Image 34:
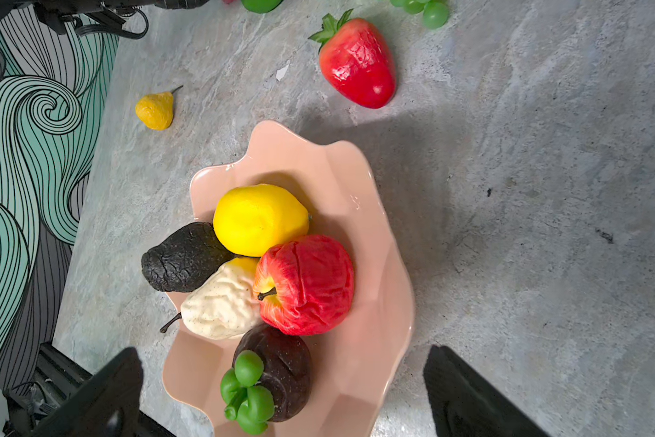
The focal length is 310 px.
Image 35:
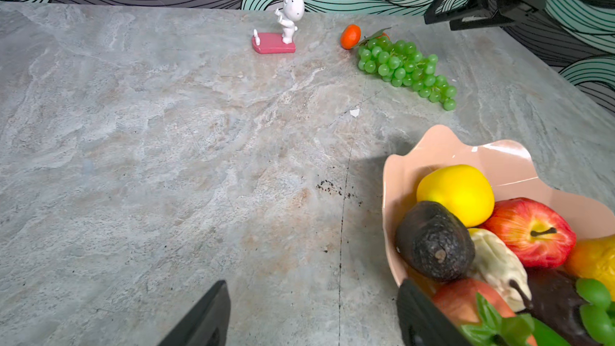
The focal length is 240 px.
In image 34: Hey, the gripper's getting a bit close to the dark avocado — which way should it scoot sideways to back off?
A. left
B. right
B
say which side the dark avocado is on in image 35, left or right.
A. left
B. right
B
